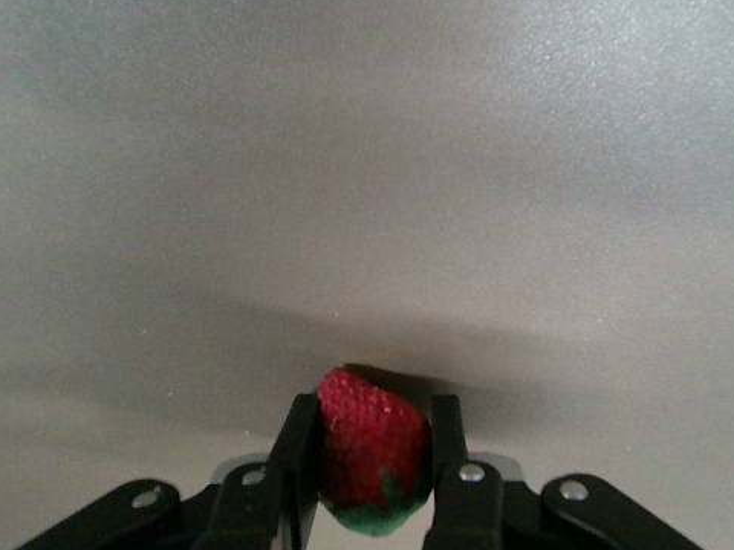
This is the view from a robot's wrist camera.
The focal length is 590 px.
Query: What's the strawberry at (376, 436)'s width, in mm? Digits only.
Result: 24
